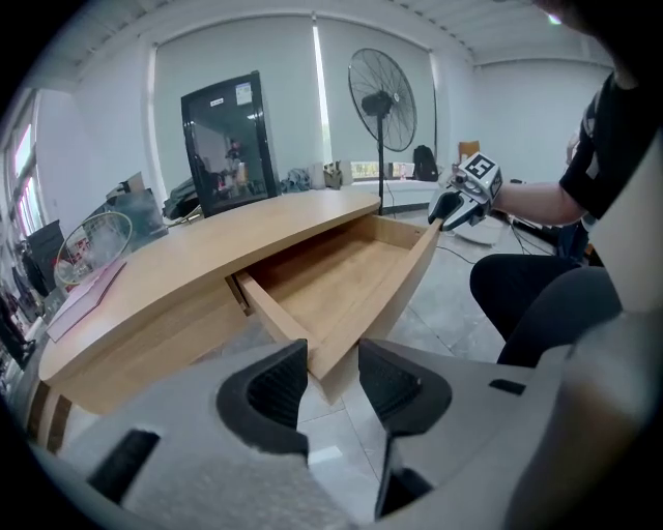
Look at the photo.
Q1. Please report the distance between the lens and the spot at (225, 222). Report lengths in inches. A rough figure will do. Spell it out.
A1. fourteen inches

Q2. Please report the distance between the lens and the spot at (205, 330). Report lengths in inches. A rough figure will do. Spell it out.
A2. seven inches

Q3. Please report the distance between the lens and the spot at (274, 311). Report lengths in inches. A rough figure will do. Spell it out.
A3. five inches

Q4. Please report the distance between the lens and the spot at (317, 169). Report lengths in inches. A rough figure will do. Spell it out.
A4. fifty-four inches

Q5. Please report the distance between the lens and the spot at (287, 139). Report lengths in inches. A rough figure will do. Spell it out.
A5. fifty-two inches

